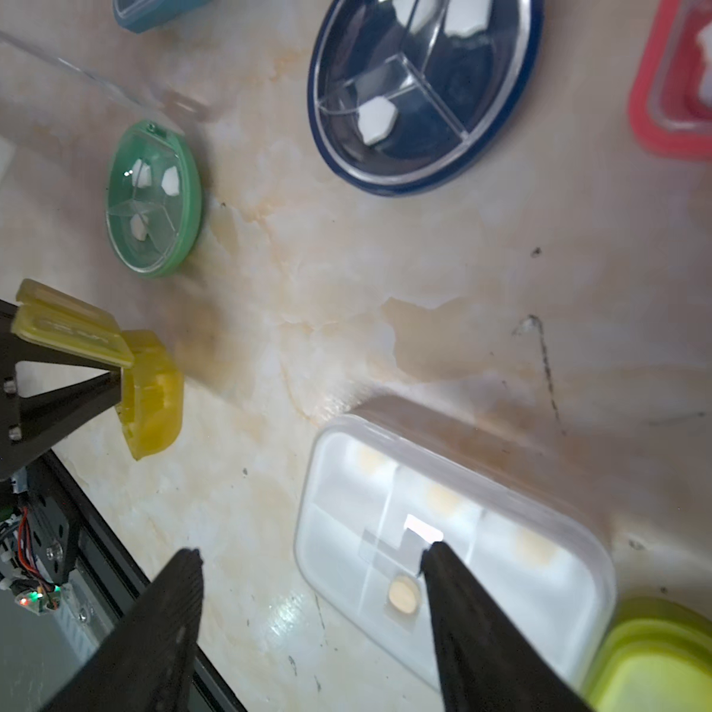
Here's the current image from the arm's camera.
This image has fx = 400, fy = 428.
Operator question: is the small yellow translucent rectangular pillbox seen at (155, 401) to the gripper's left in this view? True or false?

True

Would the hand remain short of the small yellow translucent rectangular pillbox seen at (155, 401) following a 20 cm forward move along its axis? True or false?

False

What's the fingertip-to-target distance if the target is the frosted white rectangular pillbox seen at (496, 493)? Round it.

Roughly 0.06 m.

